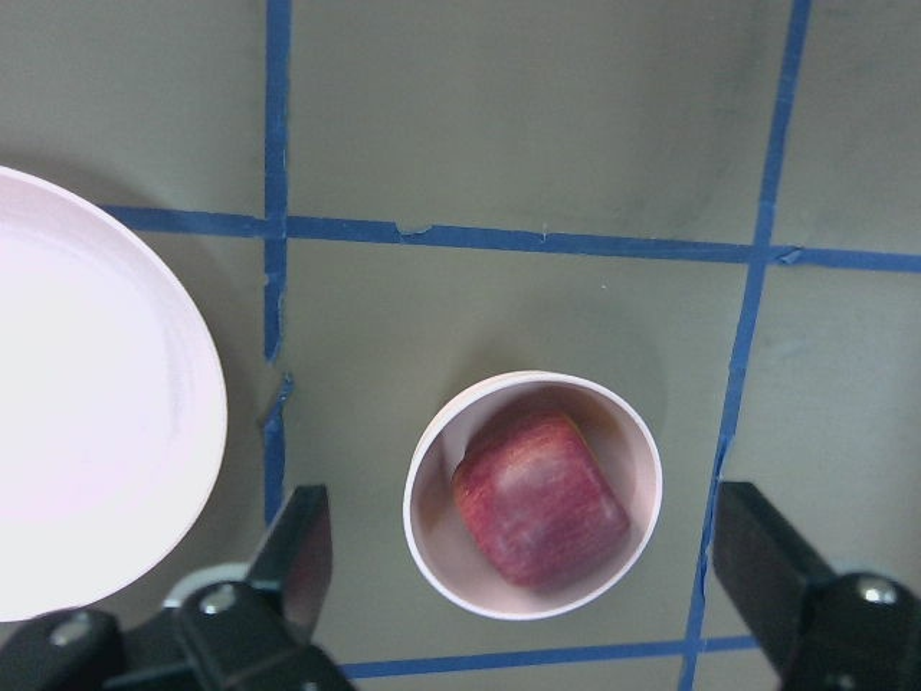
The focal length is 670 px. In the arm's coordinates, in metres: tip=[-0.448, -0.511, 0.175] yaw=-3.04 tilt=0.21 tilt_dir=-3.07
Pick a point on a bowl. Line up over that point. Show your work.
Bowl: at (446, 553)
Spot straight below the gripper: (431, 351)
Error right in the image ≈ -0.001 m
Error up in the image ≈ -0.086 m
Image right, in the arm's axes = (cos(yaw), sin(yaw)) = (cos(-3.04), sin(-3.04)) = (-0.995, -0.101)
Image up, in the arm's axes = (-sin(yaw), cos(yaw)) = (0.101, -0.995)
Move = error right × image right + error up × image up = -0.001 × (-0.995, -0.101) + (-0.086) × (0.101, -0.995) = (-0.008, 0.086) m
Target = tip + move = (-0.448, -0.511) + (-0.008, 0.086) = (-0.456, -0.425) m
Distance to move = √((-0.008)² + 0.086²) = 0.086 m
Lined up already (within 0.02 m)? 0.086 ≥ 0.02, so no
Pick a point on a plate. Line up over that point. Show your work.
Plate: at (112, 396)
Spot straight below the gripper: (431, 351)
Error right in the image ≈ -0.142 m
Error up in the image ≈ -0.011 m
Image right, in the arm's axes = (cos(yaw), sin(yaw)) = (cos(-3.04), sin(-3.04)) = (-0.995, -0.101)
Image up, in the arm's axes = (-sin(yaw), cos(yaw)) = (0.101, -0.995)
Move = error right × image right + error up × image up = -0.142 × (-0.995, -0.101) + (-0.011) × (0.101, -0.995) = (0.140, 0.025) m
Target = tip + move = (-0.448, -0.511) + (0.140, 0.025) = (-0.308, -0.486) m
Distance to move = √(0.140² + 0.025²) = 0.142 m
Lined up already (within 0.02 m)? 0.142 ≥ 0.02, so no
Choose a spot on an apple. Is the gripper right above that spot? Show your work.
Apple: at (538, 507)
Spot straight below the gripper: (431, 351)
Error right in the image ≈ 0.035 m
Error up in the image ≈ -0.055 m
Image right, in the arm's axes = (cos(yaw), sin(yaw)) = (cos(-3.04), sin(-3.04)) = (-0.995, -0.101)
Image up, in the arm's axes = (-sin(yaw), cos(yaw)) = (0.101, -0.995)
Move = error right × image right + error up × image up = 0.035 × (-0.995, -0.101) + (-0.055) × (0.101, -0.995) = (-0.040, 0.051) m
Target = tip + move = (-0.448, -0.511) + (-0.040, 0.051) = (-0.488, -0.460) m
Distance to move = √((-0.040)² + 0.051²) = 0.065 m
Lined up (within 0.02 m)? 0.065 ≥ 0.02, so no
